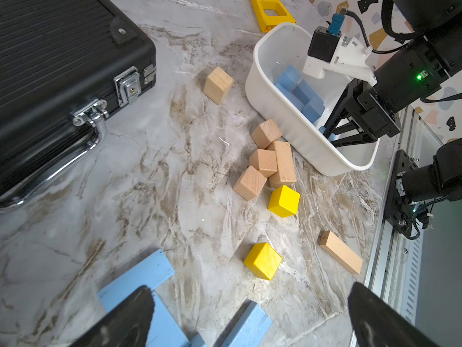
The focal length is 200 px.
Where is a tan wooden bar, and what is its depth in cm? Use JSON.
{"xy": [341, 252], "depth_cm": 30.0}
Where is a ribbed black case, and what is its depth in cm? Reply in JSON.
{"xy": [35, 76], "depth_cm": 15.7}
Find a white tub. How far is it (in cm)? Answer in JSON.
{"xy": [261, 96], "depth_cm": 29.2}
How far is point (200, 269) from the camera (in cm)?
22.4
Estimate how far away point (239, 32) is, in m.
0.367
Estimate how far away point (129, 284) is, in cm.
18.2
